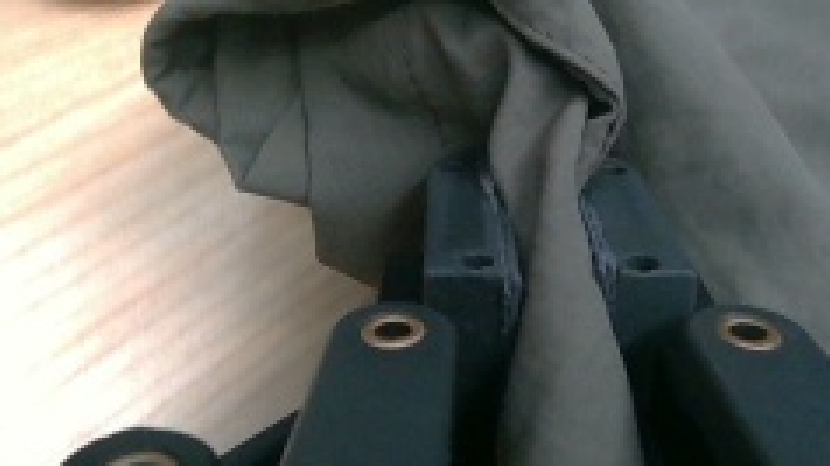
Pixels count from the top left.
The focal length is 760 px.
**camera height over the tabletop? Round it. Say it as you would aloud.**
Fourteen centimetres.

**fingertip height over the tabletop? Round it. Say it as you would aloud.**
Four centimetres.

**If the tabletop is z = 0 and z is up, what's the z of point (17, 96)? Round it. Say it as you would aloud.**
Zero centimetres.

